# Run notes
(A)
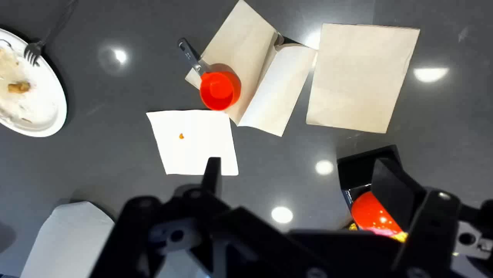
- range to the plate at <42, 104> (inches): 23
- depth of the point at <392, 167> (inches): 6
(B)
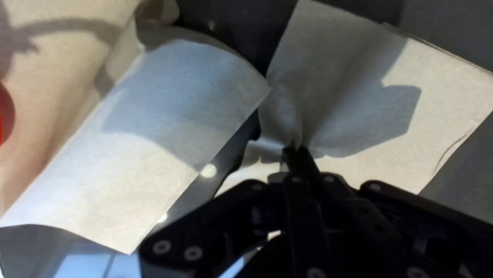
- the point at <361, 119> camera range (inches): 6
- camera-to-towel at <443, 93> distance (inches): 6
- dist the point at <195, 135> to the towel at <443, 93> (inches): 6
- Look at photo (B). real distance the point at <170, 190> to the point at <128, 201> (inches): 1
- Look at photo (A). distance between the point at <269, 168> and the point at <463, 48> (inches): 14
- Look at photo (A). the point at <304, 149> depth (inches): 20
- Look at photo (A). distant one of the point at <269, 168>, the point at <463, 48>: point at <269, 168>
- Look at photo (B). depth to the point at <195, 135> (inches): 6
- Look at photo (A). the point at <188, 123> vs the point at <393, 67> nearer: point at <393, 67>
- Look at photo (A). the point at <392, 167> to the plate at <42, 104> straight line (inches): 26
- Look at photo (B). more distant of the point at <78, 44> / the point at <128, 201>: point at <128, 201>
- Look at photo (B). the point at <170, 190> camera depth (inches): 7
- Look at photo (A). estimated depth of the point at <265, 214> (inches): 24
